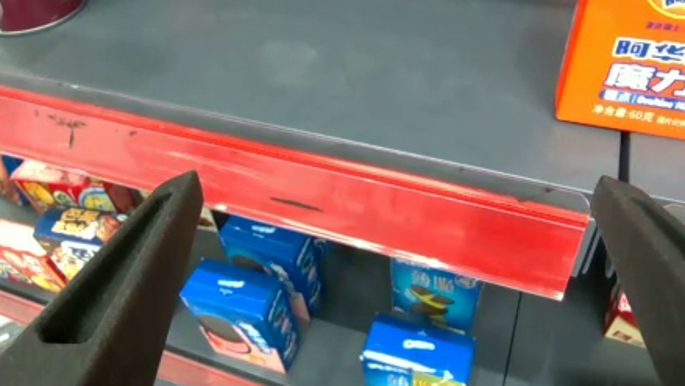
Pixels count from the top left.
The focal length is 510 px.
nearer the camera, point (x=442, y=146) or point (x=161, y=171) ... Point (x=442, y=146).
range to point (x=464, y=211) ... 22 centimetres.
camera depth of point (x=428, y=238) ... 24 centimetres.
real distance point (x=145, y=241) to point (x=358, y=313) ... 54 centimetres.
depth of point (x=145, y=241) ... 10 centimetres.
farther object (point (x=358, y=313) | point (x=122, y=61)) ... Point (x=358, y=313).
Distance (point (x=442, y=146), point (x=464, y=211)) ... 3 centimetres.
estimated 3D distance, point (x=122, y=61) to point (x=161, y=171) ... 7 centimetres.
